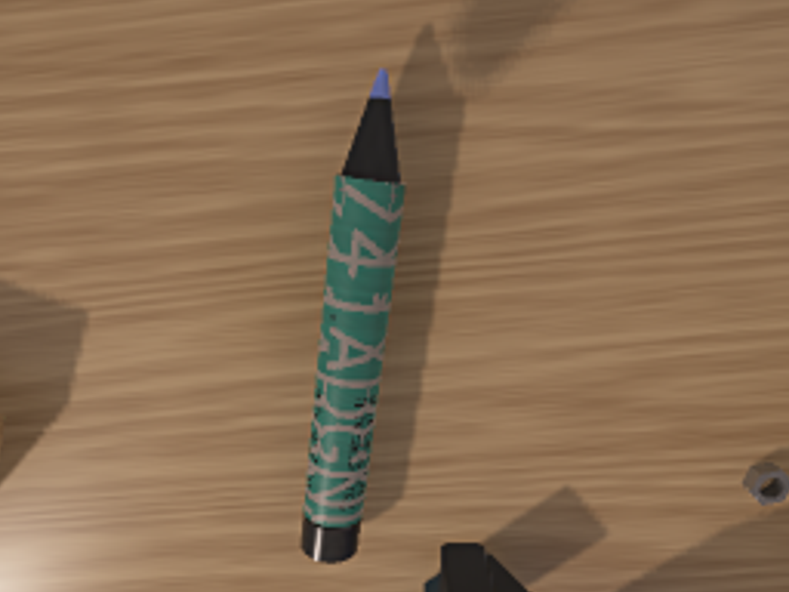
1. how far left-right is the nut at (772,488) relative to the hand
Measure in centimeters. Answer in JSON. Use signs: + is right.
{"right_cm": 13.0}
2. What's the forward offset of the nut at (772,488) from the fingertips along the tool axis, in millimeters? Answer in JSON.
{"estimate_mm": 69}
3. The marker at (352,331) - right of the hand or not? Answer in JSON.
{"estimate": true}
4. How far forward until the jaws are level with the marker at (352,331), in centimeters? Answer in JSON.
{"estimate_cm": 5.4}
